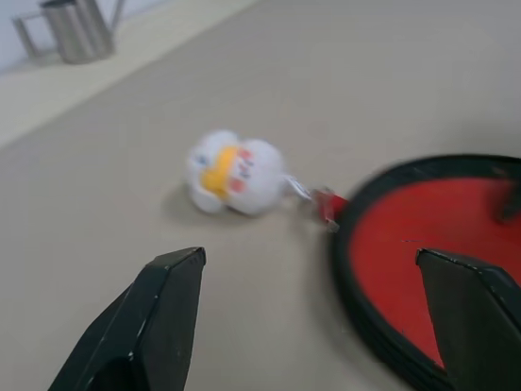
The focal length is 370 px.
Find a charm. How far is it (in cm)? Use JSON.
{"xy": [232, 172], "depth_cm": 22.8}
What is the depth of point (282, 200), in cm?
26.6
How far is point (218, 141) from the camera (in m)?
0.235
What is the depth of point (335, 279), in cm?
19.7
